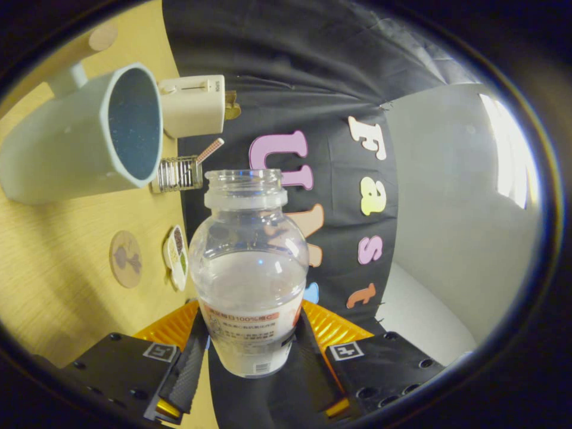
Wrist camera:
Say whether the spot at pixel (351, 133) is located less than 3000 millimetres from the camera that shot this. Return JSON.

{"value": true}

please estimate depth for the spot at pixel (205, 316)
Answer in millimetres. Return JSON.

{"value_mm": 91}

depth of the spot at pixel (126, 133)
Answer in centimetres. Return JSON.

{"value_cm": 8.8}

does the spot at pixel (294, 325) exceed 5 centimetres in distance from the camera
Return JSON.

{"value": true}

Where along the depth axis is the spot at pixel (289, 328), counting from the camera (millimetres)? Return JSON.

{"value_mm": 99}

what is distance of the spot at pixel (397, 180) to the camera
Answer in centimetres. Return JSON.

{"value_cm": 130.1}

